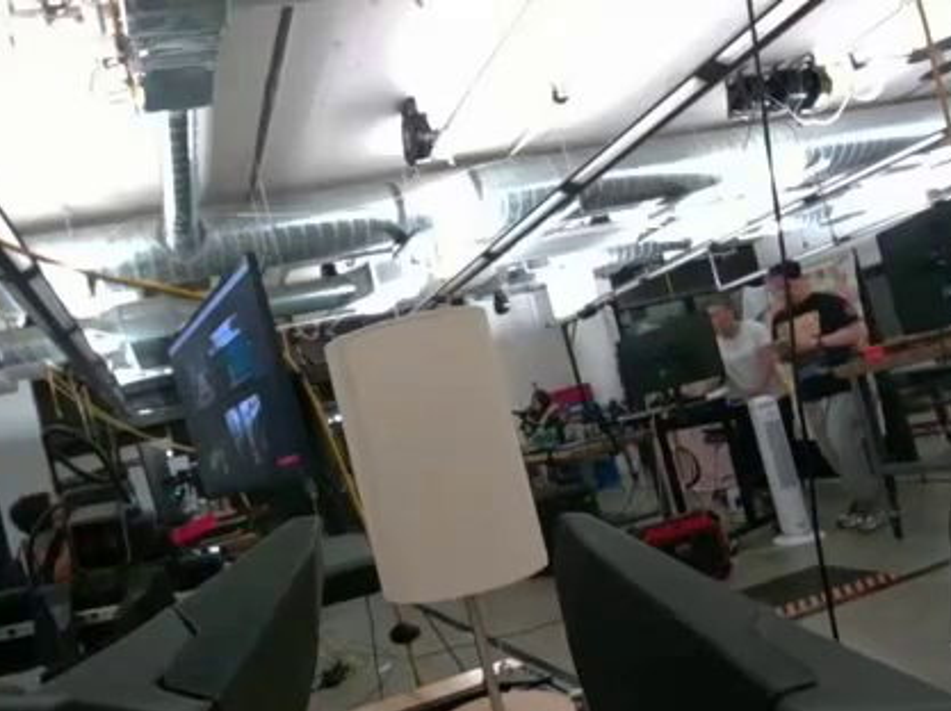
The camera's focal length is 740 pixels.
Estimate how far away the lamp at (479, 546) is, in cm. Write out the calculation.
Real span ≈ 14.5 cm
Edges: (380, 572), (539, 532)
Span in the image = √((539 - 380)² + (572 - 532)²) = 164 px
Depth = focal length · real span / span in the image = 740 · 14.5 / 164 = 65.4 cm
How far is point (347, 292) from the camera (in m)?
5.338
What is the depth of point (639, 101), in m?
4.532
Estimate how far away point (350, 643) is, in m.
3.690
